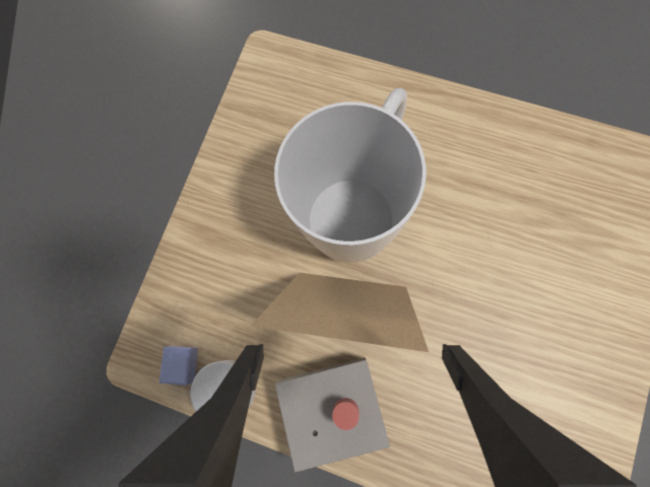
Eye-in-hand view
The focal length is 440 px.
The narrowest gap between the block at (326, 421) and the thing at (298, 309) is 1.3 cm.
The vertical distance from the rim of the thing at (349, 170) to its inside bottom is 11.6 cm.
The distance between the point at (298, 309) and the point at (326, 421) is 10.2 cm.
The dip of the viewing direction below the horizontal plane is 78°.
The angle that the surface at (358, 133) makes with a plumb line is 4°.
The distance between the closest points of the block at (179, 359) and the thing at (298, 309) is 7.9 cm.
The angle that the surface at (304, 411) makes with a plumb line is 90°.
